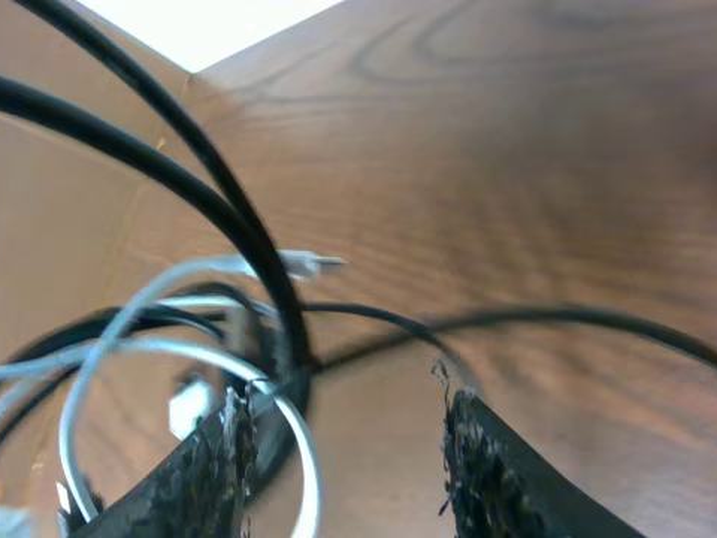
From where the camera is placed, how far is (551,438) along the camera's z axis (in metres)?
0.24

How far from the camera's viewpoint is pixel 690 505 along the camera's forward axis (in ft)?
0.64

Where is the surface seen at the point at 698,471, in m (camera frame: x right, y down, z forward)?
(0.135, 0.080, 0.198)

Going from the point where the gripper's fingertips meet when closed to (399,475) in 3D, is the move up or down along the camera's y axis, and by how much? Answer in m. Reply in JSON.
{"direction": "down", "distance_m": 0.090}

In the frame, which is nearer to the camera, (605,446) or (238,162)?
(605,446)

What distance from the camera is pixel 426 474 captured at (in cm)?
28.0

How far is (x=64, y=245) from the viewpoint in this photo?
793mm

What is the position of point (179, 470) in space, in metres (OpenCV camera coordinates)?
(-0.025, 0.028, 0.066)

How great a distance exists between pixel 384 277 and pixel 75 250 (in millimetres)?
676

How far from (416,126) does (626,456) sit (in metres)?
0.27

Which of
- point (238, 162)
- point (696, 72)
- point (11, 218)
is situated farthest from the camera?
point (11, 218)

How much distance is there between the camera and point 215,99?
743mm

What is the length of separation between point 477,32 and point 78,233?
72.4cm

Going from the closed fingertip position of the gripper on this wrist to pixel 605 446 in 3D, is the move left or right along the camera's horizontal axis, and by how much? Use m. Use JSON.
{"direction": "right", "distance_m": 0.116}

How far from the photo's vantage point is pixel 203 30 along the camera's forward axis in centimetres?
72.5

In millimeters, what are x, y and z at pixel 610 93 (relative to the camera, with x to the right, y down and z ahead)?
(142, -99, 279)

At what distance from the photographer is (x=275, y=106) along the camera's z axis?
1.905ft

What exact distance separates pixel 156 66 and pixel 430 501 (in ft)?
2.79

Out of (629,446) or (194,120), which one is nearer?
(629,446)

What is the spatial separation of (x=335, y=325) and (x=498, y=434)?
0.997ft

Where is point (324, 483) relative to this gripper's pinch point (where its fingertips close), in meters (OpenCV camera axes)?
(-0.019, 0.113, 0.237)

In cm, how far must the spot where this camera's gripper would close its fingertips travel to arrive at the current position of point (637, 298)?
19.6

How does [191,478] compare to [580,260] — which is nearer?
[191,478]

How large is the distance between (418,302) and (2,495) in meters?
0.85

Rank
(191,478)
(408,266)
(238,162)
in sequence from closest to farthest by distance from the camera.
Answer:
(191,478), (408,266), (238,162)

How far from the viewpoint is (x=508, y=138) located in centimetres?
31.9

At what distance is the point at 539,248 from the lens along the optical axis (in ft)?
0.91
